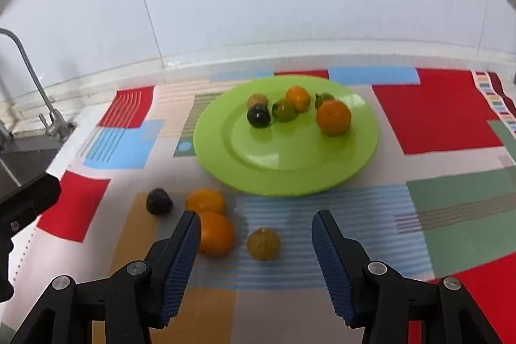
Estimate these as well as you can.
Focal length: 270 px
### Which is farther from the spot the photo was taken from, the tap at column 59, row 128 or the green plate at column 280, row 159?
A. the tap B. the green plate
A

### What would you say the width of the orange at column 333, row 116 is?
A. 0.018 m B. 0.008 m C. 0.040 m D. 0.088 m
C

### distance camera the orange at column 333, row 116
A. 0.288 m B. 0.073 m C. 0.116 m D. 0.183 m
A

